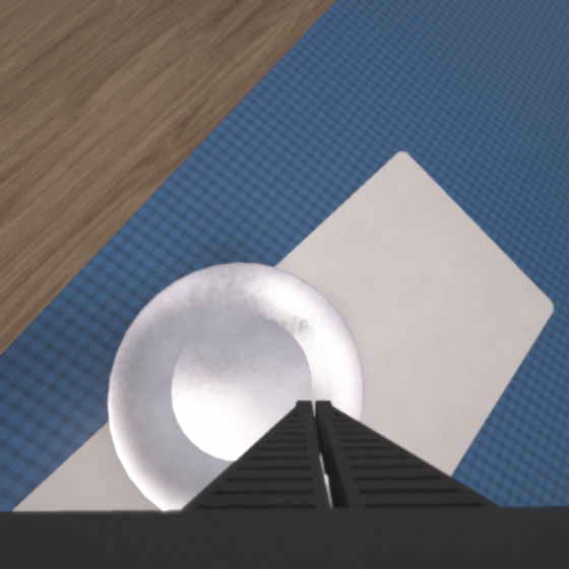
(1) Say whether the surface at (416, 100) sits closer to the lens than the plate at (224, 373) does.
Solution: No
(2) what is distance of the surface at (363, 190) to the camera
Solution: The distance from the camera to the surface at (363, 190) comes out to 43.7 centimeters.
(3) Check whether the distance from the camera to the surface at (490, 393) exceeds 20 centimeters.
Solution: Yes
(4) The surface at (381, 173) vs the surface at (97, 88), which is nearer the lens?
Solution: Of the surface at (97, 88) and the surface at (381, 173), the one nearer the lens is the surface at (381, 173).
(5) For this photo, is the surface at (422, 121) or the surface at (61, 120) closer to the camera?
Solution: Of the two, the surface at (422, 121) and the surface at (61, 120), the one nearest the camera is the surface at (422, 121).
